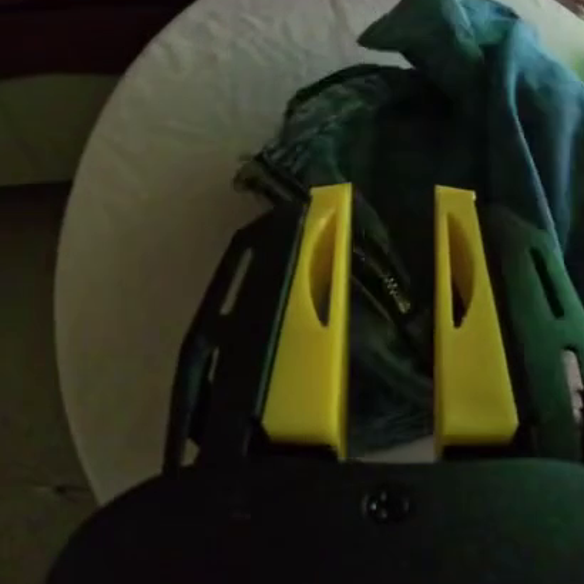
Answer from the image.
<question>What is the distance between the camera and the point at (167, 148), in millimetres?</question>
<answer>about 294 millimetres</answer>
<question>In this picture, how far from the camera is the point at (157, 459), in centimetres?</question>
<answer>about 25.2 centimetres</answer>
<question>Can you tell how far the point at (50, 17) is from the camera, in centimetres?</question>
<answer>about 39.9 centimetres</answer>
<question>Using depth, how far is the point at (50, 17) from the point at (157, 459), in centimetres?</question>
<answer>about 51.9 centimetres</answer>
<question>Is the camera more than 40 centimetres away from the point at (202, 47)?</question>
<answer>no</answer>
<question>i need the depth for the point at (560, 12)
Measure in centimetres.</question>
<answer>about 49.2 centimetres</answer>
